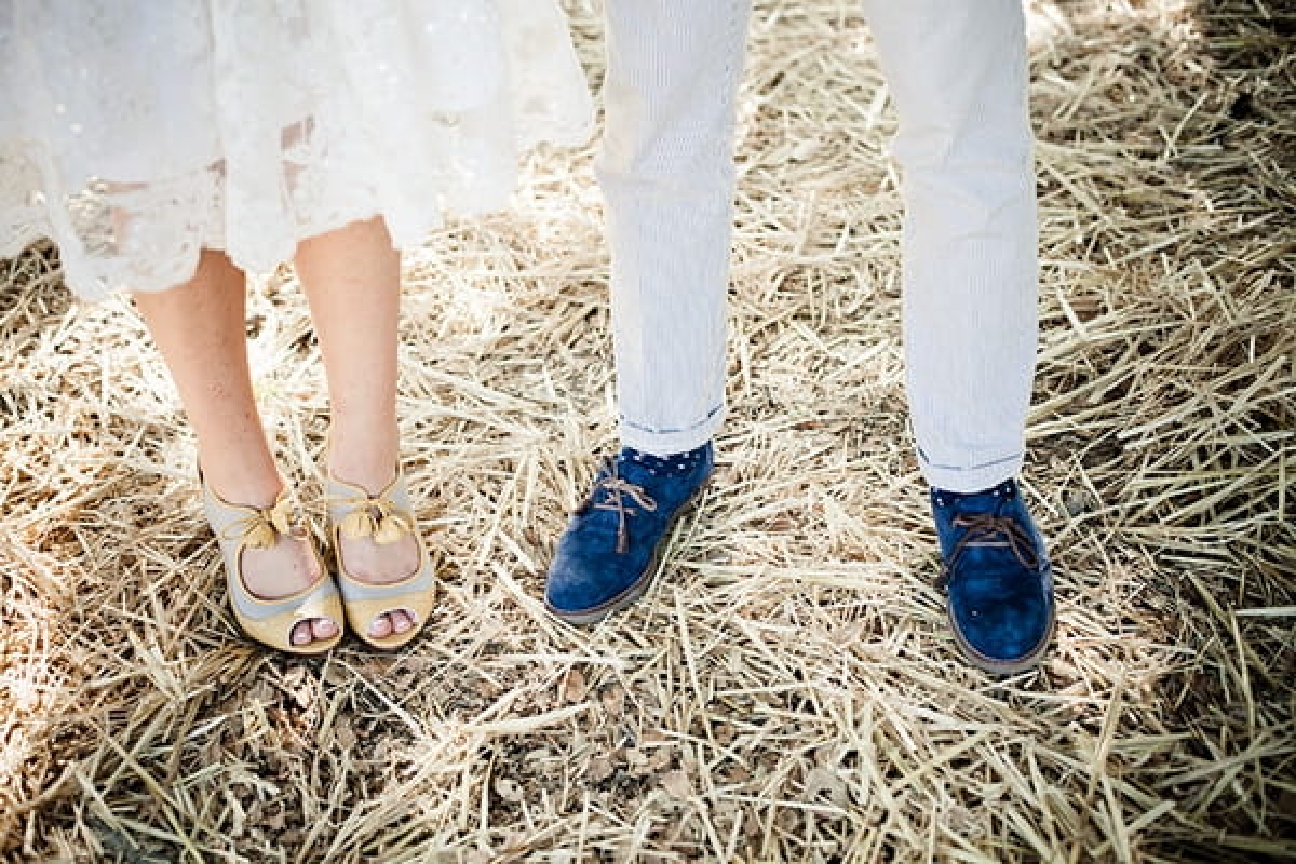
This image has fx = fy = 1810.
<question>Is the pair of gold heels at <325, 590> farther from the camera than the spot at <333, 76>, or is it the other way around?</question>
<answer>The pair of gold heels at <325, 590>.</answer>
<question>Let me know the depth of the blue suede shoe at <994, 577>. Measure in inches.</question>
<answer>65.5 inches.</answer>
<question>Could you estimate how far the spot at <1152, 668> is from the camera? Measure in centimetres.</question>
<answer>164.7 centimetres.</answer>
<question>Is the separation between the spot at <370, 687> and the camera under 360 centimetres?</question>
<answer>Yes.</answer>
